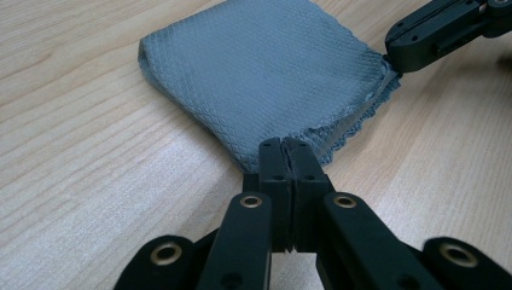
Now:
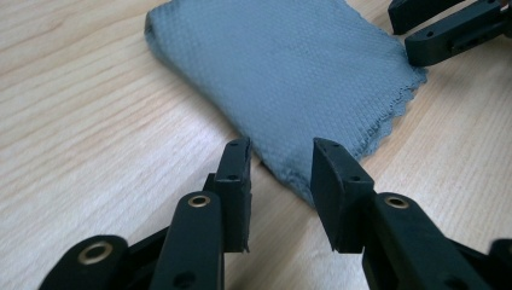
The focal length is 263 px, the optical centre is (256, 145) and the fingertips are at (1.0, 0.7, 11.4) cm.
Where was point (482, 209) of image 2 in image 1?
[475, 232]
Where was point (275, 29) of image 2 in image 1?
[268, 53]
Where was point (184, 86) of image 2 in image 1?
[181, 117]
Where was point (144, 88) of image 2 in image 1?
[140, 122]
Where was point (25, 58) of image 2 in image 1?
[13, 93]
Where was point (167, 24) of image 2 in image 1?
[160, 51]
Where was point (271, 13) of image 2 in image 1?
[263, 37]
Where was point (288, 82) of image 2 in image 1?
[280, 107]
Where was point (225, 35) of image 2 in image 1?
[218, 61]
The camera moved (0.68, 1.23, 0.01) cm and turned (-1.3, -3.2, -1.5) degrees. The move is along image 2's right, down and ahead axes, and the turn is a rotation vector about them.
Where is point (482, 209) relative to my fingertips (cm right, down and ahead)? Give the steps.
In image 1: (475, 232)
Lens distortion: small
Corrected for the turn = (475, 232) rotated by (1.3, 3.2, 1.5) degrees = (497, 236)
Shift in y = 236 − 209 = 27 px
Pixels from centre = 236 − 145 = 91 px
Depth = (focal length × move down − pixels from centre × move ahead) / shift = (263 × 1.23 − 91 × 0.01) / 27 = (323.49 − 0.91) / 27 = 322.58 / 27 = 11.9 cm
Right of the camera = (x − centre x) × depth / focal length = (482 − 256) × 11.9 / 263 = 10.2 cm
Down from the camera = (y − centre y) × depth / focal length = (209 − 145) × 11.9 / 263 = 2.9 cm
From the fingertips = (right, down, depth) − fingertips = (10.2, 2.9, 11.9) − (1.0, 0.7, 11.4) = (9.2, 2.2, 0.5) cm
Between the fingers? no
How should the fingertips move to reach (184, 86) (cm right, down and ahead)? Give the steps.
In image 1: (181, 117)
Lens distortion: small
Corrected for the turn = (181, 117) rotated by (1.3, 3.2, 1.5) degrees = (197, 110)
Shift in y = 110 − 86 = 24 px
Pixels from centre = 110 − 145 = -35 px
Depth = (focal length × move down − pixels from centre × move ahead) / shift = (263 × 1.23 − (-35) × 0.01) / 24 = (323.49 − (-0.35)) / 24 = 323.84 / 24 = 13.5 cm
Right of the camera = (x − centre x) × depth / focal length = (184 − 256) × 13.5 / 263 = -3.7 cm
Down from the camera = (y − centre y) × depth / focal length = (86 − 145) × 13.5 / 263 = -3.0 cm
From the fingertips = (right, down, depth) − fingertips = (-3.7, -3.0, 13.5) − (1.0, 0.7, 11.4) = (-4.7, -3.7, 2.1) cm
Between the fingers? no
